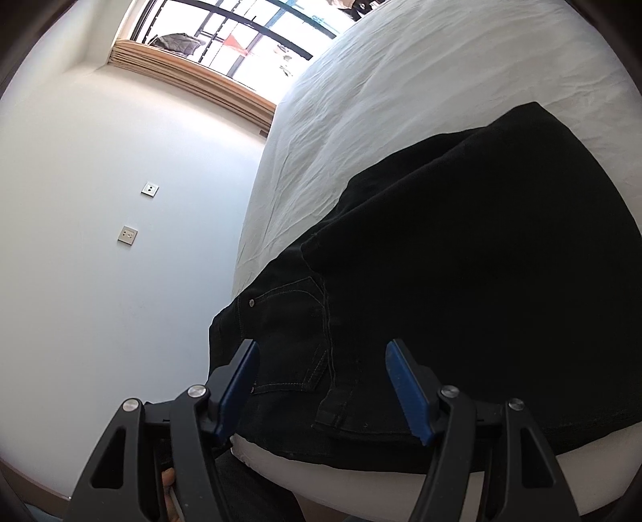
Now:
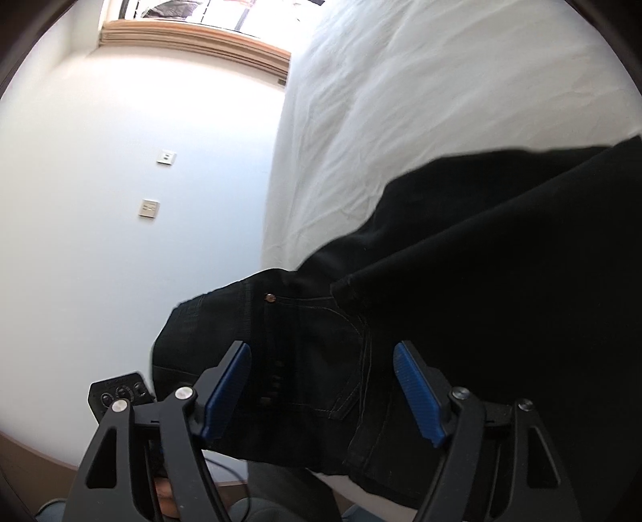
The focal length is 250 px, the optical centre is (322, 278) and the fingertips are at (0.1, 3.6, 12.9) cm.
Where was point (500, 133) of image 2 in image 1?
[433, 133]
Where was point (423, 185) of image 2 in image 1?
[377, 174]
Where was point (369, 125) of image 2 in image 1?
[338, 151]
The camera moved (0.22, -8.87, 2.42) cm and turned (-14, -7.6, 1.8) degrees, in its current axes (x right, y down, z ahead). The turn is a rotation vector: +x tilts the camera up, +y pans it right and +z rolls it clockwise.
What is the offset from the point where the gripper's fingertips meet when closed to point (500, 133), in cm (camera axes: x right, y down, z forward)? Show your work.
Match in image 1: (433, 133)
Lens distortion: large, but it mostly cancels out here
Corrected for the turn = (433, 133) rotated by (14, 7.6, -1.8) degrees = (499, 12)
Disparity in y = 12 − 133 = -121 px
Pixels from centre = 12 − 278 = -266 px
Depth = (focal length × move down − pixels from centre × move ahead) ÷ disparity = (250 × (-8.87) − (-266) × 2.42) ÷ (-121) = (-2217.5 − (-643.72)) ÷ (-121) = -1573.78 ÷ (-121) = 13.0 cm
Right of the camera ≈ 13.8 cm
Down from the camera ≈ -11.1 cm
Offset = (right, down, depth) − fingertips = (13.8, -11.1, 13.0) − (0.1, 3.6, 12.9) = (13.7, -14.7, 0.1) cm
If I closed now, would that point be between the fingertips? no
